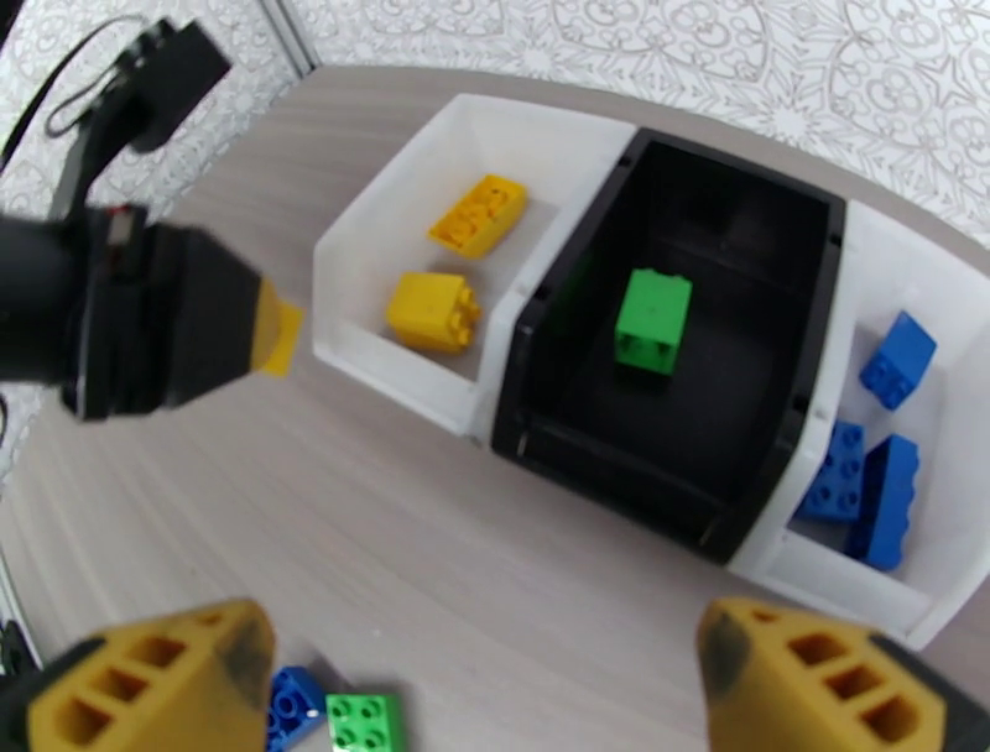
- After releasing the blue lego at [895, 369], which way in the camera image should the wrist move to get to the green brick at [655, 303], right or left?
- left
- Would the gripper need to open less wide for the green brick at [655, 303] than for the white plastic bin at [558, 152]?
- yes
- Which would take fewer copies to span the length of a table: the green brick at [655, 303] or the white plastic bin at [558, 152]?
- the white plastic bin
- Which way does the blue lego at [895, 369] slide in the picture if it's pulled away from the green brick at [655, 303], right or left?
- right
